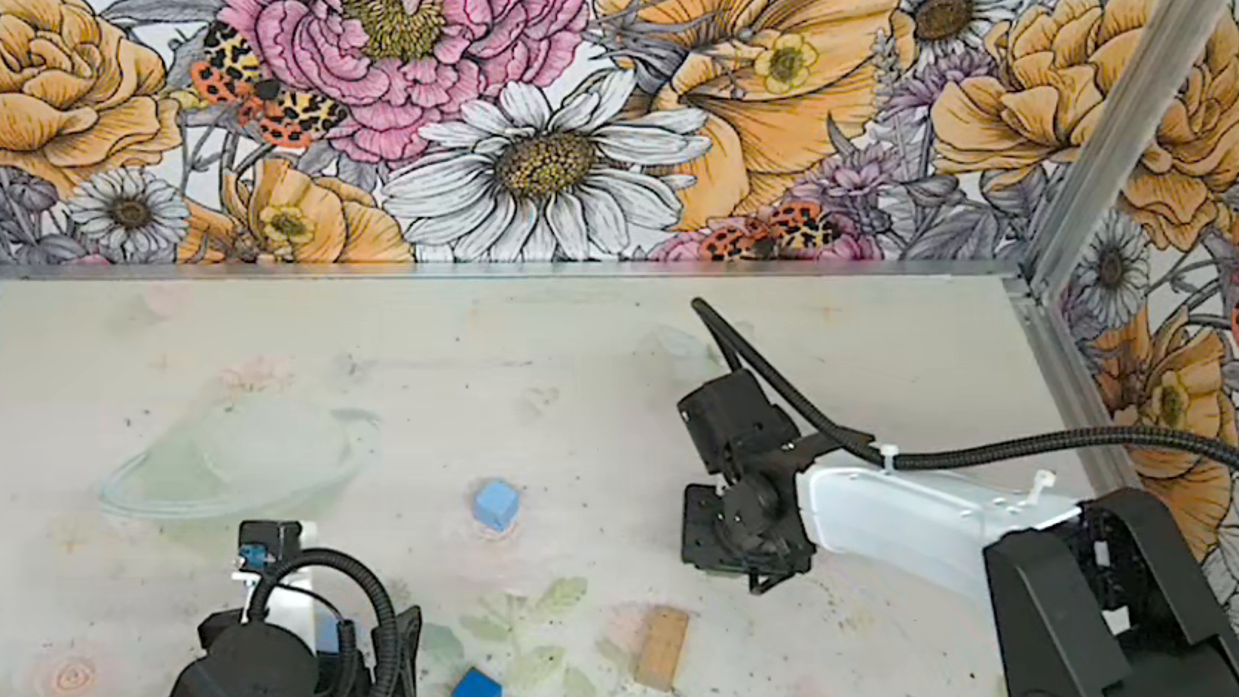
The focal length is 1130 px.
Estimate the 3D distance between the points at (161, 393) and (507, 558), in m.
0.39
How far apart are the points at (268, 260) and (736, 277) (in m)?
0.53
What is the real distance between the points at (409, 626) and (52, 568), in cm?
42.9
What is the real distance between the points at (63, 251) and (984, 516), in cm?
101.3
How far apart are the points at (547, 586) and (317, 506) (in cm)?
23.1
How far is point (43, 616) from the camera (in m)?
0.97
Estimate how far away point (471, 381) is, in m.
1.14
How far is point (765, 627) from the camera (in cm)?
97.2
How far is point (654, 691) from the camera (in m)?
0.93
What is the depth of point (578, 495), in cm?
106.7
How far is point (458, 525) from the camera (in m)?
1.03
